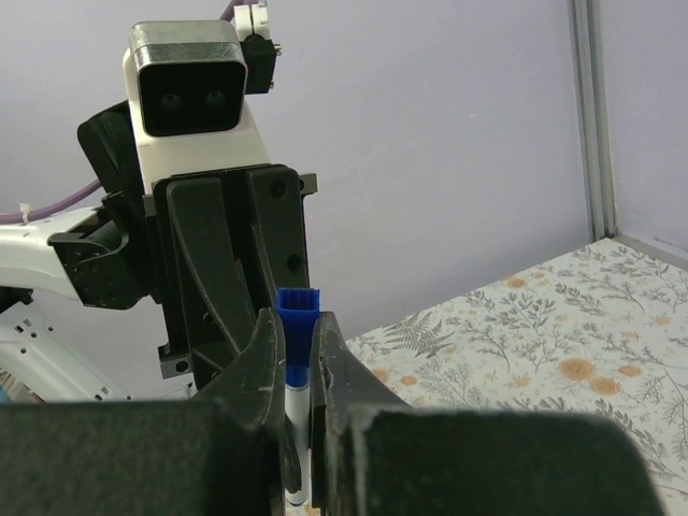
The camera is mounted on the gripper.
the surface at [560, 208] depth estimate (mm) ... 865
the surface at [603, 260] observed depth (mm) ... 788
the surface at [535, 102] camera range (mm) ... 782
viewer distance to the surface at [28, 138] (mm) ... 621
